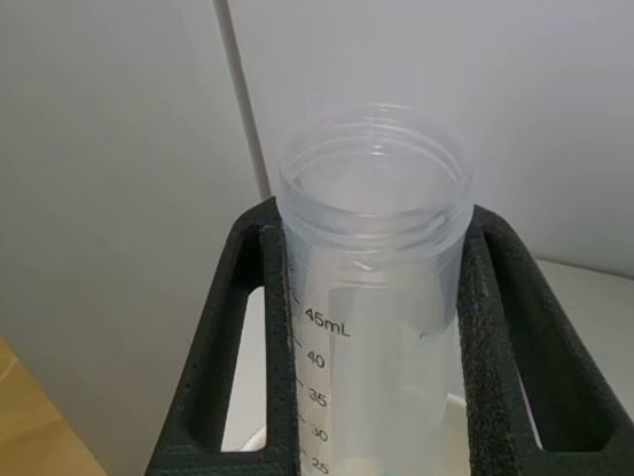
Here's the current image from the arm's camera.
The spot at (306, 319) is at a depth of 4.9 in.
In this image, the depth of the emptied tube seen at (372, 345) is roughly 4.8 in.
From the lens, the spot at (378, 25) is about 10.8 in away.
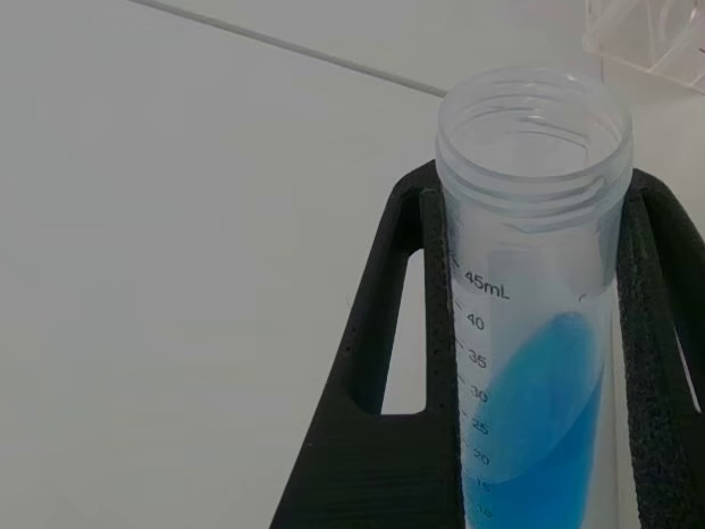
The tube seen at (534, 359) is at a depth of 5.0 in.
In this image, the depth of the spot at (301, 89) is roughly 14.9 in.
From the lens, the spot at (75, 52) is about 13.7 in away.
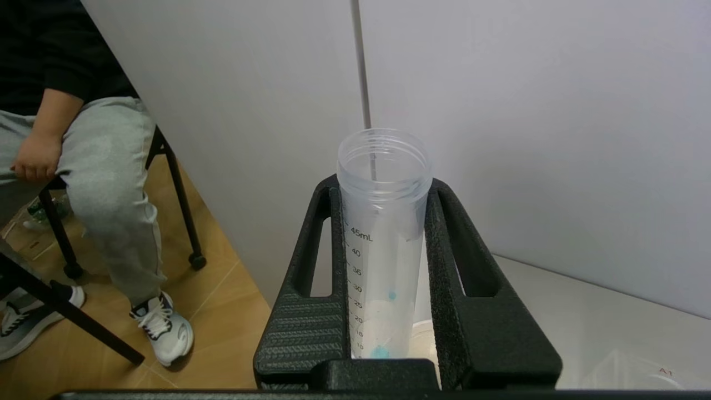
The seated person seen at (99, 166) is at a depth of 34.1 in.
In this image, the depth of the spot at (131, 253) is roughly 36.8 in.
From the lens, the spot at (641, 27) is about 7.4 in away.
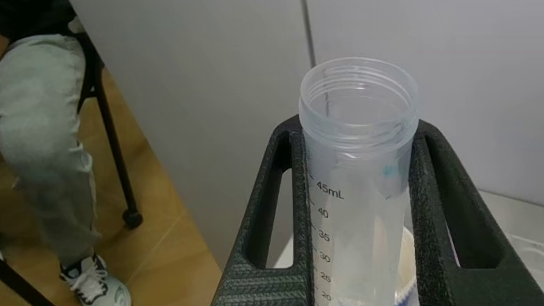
The tube seen at (357, 202) is at a depth of 4.8 in.
In this image, the depth of the spot at (533, 204) is roughly 17.4 in.
From the lens, the spot at (379, 211) is about 4.9 in away.
